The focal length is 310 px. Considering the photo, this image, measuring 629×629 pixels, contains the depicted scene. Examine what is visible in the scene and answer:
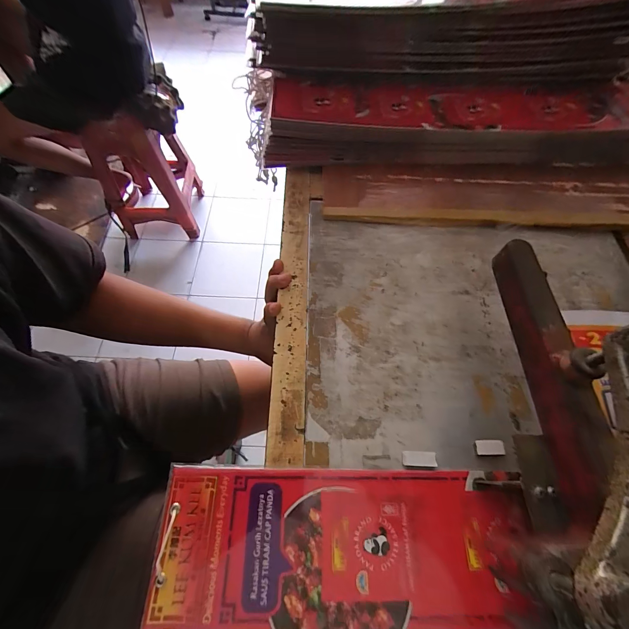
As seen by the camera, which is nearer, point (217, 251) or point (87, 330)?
point (87, 330)

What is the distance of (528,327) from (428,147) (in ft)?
0.994

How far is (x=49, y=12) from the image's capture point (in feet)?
2.777

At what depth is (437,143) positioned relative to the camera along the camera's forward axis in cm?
43.0

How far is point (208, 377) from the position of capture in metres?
0.566

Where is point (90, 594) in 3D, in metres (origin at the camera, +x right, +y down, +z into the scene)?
(-0.255, 0.319, 0.351)

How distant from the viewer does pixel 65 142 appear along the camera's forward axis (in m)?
1.180

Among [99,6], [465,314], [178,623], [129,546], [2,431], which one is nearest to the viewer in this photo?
[178,623]

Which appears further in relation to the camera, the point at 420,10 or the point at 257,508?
the point at 420,10

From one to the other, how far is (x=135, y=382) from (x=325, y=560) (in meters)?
0.433

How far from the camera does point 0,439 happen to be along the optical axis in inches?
10.03

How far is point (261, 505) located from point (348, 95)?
51.0 centimetres

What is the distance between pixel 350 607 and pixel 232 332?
342 millimetres

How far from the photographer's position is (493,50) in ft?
1.440

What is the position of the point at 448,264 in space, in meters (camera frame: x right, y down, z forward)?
(0.165, -0.061, 0.380)

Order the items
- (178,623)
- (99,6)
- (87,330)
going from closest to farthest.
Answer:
(178,623) < (87,330) < (99,6)

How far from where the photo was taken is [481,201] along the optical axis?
0.409 m

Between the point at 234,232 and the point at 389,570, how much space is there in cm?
156.6

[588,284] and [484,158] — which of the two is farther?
[484,158]

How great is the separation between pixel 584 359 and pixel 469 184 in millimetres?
299

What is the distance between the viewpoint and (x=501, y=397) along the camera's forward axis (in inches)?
12.08

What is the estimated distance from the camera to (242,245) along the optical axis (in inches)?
61.44

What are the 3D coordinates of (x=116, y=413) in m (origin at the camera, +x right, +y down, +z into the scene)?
(-0.304, 0.153, 0.474)
